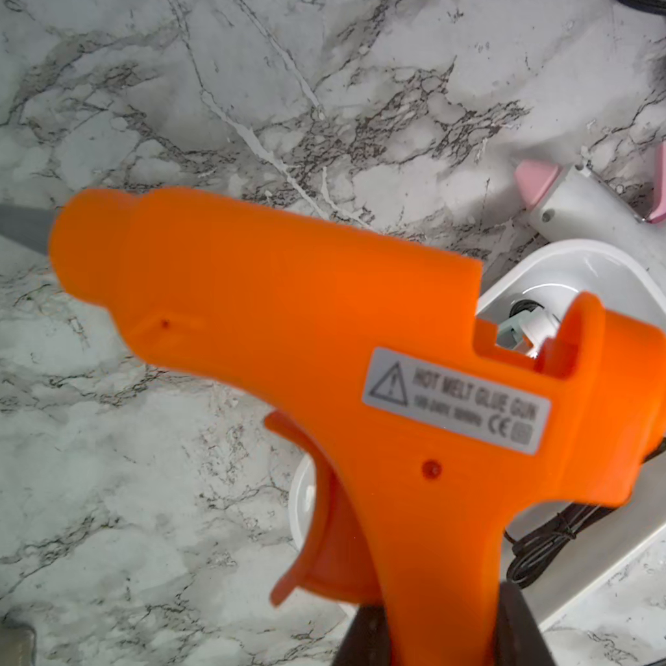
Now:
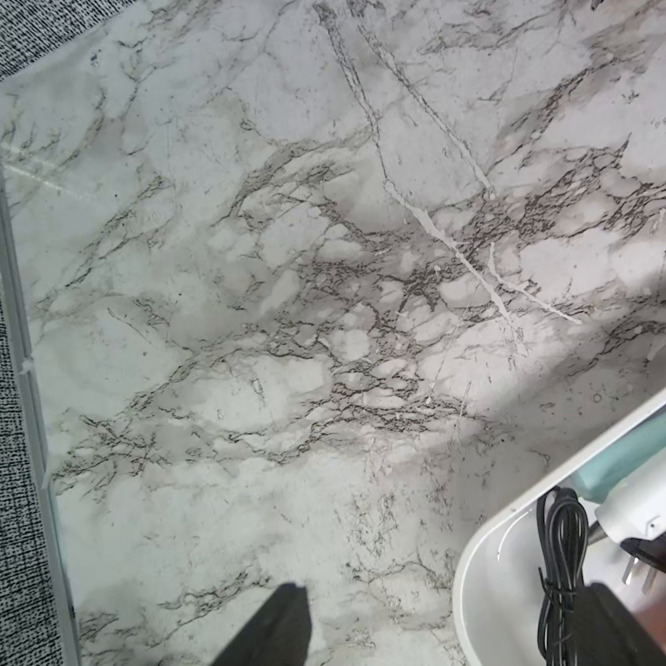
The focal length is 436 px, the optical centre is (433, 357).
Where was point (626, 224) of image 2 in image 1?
[453, 153]
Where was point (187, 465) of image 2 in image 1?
[3, 415]
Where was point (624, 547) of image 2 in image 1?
hidden
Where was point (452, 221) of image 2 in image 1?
[280, 141]
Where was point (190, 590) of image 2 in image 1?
[29, 541]
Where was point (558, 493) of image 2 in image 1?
hidden
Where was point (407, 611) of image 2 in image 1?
[265, 529]
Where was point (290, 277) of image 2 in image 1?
hidden
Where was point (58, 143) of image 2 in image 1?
out of view
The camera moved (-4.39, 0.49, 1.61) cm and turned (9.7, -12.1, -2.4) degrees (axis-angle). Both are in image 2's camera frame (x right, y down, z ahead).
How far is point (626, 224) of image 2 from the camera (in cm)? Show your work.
Same point in image 1: (453, 153)
Lens distortion: small, but non-square pixels can throw off triangulation
Estimated depth ≈ 27.4 cm
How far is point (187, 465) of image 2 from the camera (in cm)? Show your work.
Same point in image 1: (3, 415)
Lens distortion: small, but non-square pixels can throw off triangulation
Estimated depth ≈ 33.4 cm
